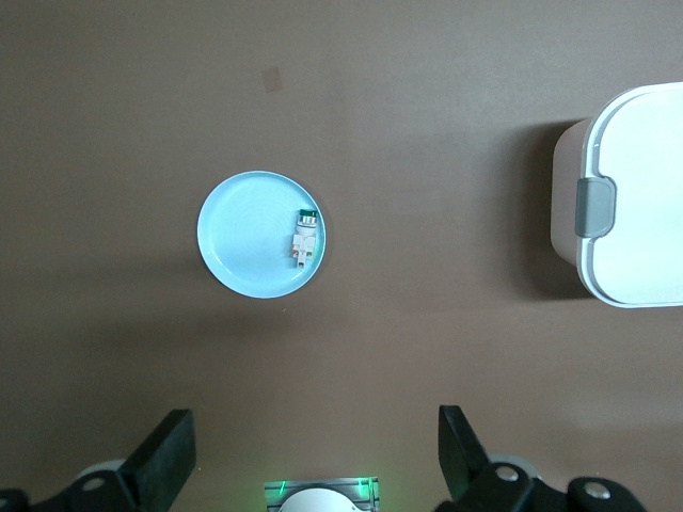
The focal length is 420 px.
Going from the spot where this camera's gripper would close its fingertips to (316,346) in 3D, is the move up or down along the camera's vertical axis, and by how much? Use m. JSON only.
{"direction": "down", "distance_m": 0.072}

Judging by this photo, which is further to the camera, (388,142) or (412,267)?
(412,267)

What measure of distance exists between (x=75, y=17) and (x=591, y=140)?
0.658m

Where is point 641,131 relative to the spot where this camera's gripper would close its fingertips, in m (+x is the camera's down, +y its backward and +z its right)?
(-0.194, -0.254, 0.314)

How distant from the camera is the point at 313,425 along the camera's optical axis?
681 mm

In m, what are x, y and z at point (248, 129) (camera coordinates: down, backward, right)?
(-0.182, -0.575, -0.135)

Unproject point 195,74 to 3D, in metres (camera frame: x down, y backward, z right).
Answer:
(-0.253, -0.559, -0.203)

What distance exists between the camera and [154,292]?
0.633 metres

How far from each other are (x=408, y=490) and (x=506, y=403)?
0.748ft

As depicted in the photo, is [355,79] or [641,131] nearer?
[641,131]

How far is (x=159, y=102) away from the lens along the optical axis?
0.569m

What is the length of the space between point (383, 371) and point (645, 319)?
40.7 cm

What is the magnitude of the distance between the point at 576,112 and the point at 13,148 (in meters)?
0.793

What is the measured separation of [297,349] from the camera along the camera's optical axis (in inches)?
25.58

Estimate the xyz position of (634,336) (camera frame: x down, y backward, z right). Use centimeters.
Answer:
(11.8, -63.2, 44.6)

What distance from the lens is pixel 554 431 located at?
67.3 cm

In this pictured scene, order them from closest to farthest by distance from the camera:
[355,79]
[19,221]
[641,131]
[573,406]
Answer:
1. [641,131]
2. [355,79]
3. [19,221]
4. [573,406]

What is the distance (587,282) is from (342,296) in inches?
12.77

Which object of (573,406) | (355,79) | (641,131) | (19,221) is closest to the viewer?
(641,131)

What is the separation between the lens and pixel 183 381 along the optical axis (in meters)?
0.668

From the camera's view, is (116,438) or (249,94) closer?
(249,94)

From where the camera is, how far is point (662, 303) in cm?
45.9

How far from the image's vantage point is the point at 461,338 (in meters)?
0.640

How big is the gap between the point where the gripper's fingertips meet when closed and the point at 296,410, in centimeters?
54.7

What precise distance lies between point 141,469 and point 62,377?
702 millimetres

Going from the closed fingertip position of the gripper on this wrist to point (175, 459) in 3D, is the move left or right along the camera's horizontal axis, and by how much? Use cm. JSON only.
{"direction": "left", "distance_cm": 4.5}

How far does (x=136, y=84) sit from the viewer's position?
0.564m
